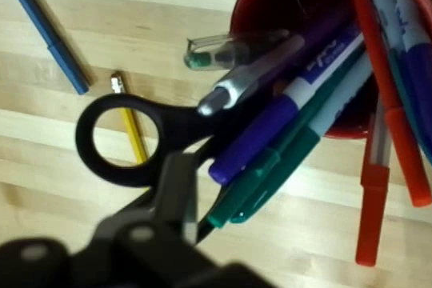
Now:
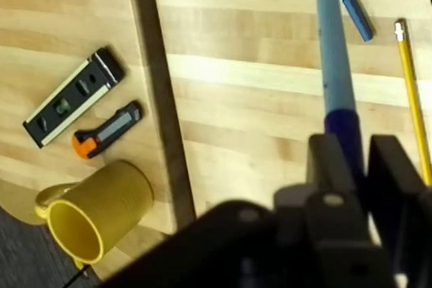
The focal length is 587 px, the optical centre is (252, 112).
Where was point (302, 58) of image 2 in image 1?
[15, 102]
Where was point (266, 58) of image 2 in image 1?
out of view
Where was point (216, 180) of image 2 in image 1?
out of view
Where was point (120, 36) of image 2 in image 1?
out of view
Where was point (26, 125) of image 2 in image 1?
out of view
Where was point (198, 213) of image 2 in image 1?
out of view
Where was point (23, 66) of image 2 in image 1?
out of view
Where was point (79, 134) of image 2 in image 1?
out of view
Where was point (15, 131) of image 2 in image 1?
out of view
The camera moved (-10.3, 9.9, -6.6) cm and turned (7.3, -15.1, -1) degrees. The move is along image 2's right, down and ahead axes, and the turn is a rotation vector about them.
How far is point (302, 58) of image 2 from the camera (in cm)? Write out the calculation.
Same point in image 1: (15, 102)
Lens distortion: small
With the camera's turn undone = (15, 102) rotated by (-7.3, 15.1, 1) degrees = (180, 173)
Shift in x = 180 - 302 = -122 px
Pixels from centre = 180 - 252 = -72 px
Depth = (focal length * move right - pixels from centre * move ahead) / shift = (587 * (-10.3) - (-72) * (-6.6)) / (-122) = (-6046.1 - 475.2) / (-122) = -6521.3 / (-122) = 53.5 cm
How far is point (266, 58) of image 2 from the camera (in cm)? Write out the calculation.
Same point in image 1: out of view, so can't triangulate
Depth by eye ~ 55.9 cm
